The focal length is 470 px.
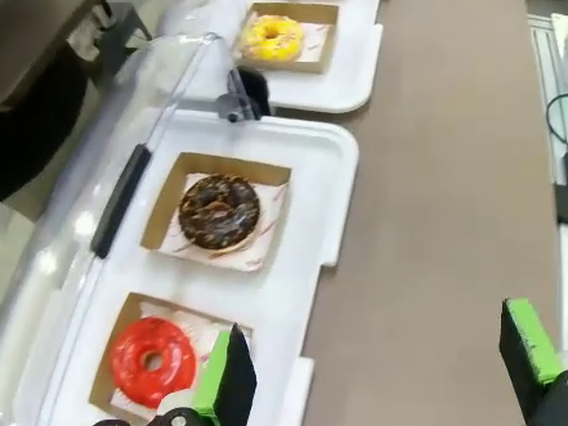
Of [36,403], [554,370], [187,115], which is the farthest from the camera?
[187,115]

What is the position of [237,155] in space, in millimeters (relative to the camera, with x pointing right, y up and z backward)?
(-56, 69, -553)

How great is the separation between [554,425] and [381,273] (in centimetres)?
42.7

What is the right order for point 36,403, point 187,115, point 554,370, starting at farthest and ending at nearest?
point 187,115
point 36,403
point 554,370

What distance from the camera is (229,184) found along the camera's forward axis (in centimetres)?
51.8

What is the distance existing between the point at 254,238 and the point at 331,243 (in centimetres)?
8.3

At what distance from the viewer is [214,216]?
49.7 centimetres

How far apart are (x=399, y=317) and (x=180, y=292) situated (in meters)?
0.23

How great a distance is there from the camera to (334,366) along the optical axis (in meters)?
0.44

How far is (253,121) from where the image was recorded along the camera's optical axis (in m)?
0.58

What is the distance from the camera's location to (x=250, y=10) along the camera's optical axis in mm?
716

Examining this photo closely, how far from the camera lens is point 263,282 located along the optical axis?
0.48 meters

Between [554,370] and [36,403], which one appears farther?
[36,403]

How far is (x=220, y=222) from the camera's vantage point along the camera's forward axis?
19.46 inches

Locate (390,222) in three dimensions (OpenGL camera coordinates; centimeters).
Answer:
(12.3, -1.1, -53.1)

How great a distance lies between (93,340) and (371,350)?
0.916ft

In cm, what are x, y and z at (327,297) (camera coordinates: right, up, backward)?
(4.5, -8.9, -47.9)

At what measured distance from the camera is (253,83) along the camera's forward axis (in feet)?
1.83

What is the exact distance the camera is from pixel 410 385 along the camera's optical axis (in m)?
0.43

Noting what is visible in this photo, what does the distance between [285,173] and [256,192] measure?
44 mm

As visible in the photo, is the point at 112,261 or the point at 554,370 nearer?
the point at 554,370

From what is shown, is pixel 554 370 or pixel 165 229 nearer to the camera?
pixel 554 370
